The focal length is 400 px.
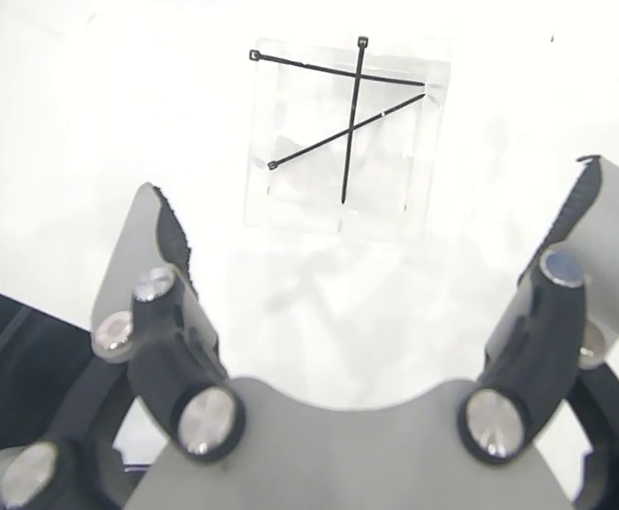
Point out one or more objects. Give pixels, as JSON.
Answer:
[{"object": "small clear tray", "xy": [399, 196]}]

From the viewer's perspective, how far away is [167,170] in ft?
0.746

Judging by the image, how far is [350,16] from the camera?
181 mm

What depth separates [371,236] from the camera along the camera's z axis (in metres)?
0.225

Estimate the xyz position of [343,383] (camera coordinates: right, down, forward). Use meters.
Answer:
(0.026, 0.080, 0.266)

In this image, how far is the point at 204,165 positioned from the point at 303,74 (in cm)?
7.9

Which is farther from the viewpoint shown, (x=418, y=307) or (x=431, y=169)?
(x=418, y=307)

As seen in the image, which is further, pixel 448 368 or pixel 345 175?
pixel 448 368

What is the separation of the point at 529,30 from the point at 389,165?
0.109 m

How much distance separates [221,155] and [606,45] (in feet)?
0.748

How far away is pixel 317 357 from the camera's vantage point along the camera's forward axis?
0.856ft

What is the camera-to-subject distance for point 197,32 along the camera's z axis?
0.196 meters

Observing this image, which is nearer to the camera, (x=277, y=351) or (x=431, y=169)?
(x=431, y=169)

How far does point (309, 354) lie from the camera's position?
0.261 meters

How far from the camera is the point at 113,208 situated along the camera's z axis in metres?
0.241

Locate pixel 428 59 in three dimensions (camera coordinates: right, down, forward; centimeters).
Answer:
(6.8, -10.8, 18.3)

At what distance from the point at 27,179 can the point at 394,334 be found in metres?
0.242

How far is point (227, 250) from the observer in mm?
241
